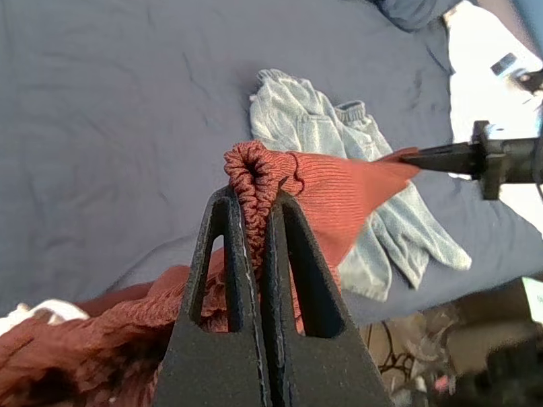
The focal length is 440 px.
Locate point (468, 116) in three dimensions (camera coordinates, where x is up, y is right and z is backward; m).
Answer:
(0.248, 0.553, -1.336)

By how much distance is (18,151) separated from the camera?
60.9 centimetres

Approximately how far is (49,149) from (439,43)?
1271 mm

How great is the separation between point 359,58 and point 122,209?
2.703ft

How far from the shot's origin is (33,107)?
2.119ft

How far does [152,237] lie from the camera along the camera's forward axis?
0.68 m

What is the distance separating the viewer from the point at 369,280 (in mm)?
857

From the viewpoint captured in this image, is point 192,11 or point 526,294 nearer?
point 192,11

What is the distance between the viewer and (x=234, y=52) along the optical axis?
0.94 meters

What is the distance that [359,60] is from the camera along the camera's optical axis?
47.90 inches

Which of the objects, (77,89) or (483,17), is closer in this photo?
(77,89)

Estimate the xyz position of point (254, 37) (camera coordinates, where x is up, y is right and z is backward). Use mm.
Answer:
(376, -42, -1001)

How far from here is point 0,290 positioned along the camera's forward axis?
1.732ft

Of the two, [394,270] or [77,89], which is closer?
[77,89]

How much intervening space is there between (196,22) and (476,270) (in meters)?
0.86

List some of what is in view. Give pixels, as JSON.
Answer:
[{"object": "white drawstring", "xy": [4, 322]}]

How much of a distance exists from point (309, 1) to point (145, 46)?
1.829ft

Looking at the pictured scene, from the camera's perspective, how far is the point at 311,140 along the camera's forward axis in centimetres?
91.6
